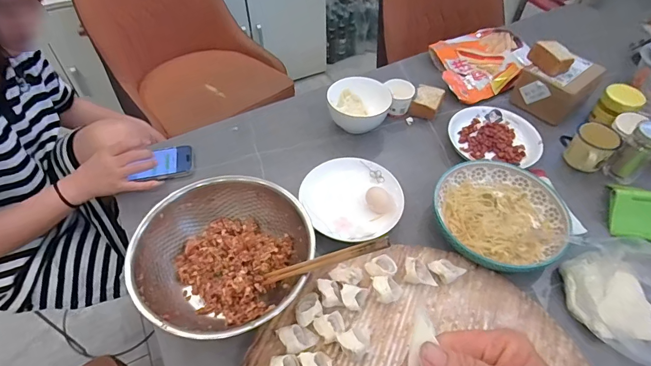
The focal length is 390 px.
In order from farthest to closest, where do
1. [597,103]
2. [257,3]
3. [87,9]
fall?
1. [257,3]
2. [87,9]
3. [597,103]

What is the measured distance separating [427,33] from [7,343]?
5.442 feet

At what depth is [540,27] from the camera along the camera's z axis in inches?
55.44

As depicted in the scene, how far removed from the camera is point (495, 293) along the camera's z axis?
568mm

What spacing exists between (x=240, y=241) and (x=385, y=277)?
0.734 feet

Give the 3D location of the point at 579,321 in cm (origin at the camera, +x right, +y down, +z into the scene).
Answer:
(36.3, 19.8, 55.7)

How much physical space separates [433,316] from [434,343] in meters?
0.33

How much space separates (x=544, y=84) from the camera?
2.635 feet

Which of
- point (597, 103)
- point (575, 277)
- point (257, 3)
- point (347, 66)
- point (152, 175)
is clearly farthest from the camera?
point (347, 66)

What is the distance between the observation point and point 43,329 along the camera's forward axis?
123.4 centimetres

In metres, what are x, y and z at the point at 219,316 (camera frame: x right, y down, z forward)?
(-0.152, 0.190, 0.557)

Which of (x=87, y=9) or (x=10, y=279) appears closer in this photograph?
(x=10, y=279)

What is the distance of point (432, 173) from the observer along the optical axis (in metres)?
0.74

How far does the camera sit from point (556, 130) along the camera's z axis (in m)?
0.81

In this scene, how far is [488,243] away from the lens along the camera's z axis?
0.61 metres

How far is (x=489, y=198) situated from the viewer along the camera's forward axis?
2.201 feet

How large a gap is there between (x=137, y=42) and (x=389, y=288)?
1170mm

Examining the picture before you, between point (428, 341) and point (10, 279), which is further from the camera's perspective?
point (10, 279)

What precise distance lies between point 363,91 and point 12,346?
1.31 m

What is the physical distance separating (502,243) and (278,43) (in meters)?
1.63

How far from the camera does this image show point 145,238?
55.6 cm

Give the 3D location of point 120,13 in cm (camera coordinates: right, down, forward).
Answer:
(-64.1, -53.0, 121.7)

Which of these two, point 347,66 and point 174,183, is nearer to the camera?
point 174,183
